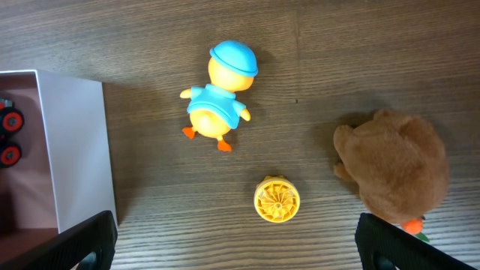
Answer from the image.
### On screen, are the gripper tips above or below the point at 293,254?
Above

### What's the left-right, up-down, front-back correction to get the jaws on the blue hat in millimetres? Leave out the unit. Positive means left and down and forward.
(5, -42, 179)

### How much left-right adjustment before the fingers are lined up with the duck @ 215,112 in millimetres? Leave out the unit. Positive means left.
23

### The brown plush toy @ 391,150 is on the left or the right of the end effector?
right

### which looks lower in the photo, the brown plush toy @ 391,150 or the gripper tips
The gripper tips

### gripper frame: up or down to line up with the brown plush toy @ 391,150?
down

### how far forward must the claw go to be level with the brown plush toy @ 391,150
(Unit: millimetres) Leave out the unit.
112

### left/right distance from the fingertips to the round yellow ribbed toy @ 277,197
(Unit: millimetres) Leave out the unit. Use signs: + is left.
-44

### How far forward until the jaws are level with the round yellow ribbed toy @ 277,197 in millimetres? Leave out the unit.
145

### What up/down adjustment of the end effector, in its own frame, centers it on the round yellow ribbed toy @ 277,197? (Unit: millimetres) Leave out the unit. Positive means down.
105

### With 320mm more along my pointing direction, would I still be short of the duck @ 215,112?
Nope

